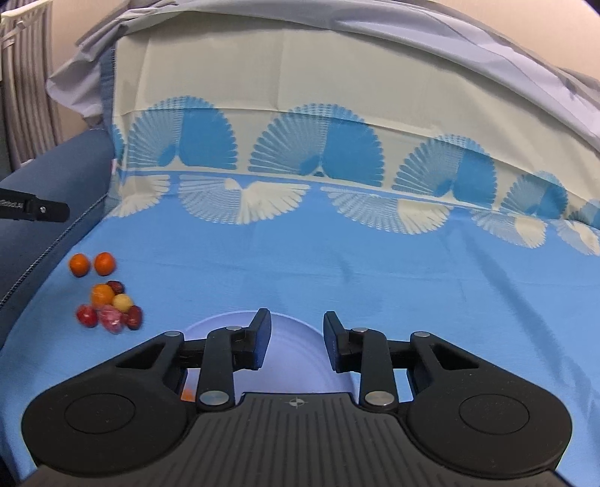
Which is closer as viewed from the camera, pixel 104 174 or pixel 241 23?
pixel 241 23

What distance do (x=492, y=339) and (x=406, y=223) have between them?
0.268 m

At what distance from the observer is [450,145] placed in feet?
1.690

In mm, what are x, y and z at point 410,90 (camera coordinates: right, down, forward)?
(232, -330, 473)

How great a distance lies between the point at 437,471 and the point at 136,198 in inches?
26.36

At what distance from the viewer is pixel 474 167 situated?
20.84 inches

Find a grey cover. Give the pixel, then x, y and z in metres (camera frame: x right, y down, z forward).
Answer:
[488,56], at (0.419, -0.428, 0.394)

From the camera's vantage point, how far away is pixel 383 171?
55.8cm

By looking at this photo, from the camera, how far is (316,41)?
0.440 m

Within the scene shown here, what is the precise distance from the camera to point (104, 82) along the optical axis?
47.0 cm

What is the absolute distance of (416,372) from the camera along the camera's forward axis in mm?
77

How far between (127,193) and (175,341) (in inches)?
24.23

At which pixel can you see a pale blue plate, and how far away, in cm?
[296,363], 27.6 cm

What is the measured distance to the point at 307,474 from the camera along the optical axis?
0.118 ft

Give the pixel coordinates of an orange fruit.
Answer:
(186, 393)

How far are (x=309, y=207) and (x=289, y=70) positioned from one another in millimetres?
281

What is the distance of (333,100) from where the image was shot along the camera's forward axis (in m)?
0.495

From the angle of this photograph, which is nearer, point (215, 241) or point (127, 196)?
point (215, 241)

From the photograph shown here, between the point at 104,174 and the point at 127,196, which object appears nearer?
the point at 104,174

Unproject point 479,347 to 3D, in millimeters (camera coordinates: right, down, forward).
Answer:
(229, 121, 283)
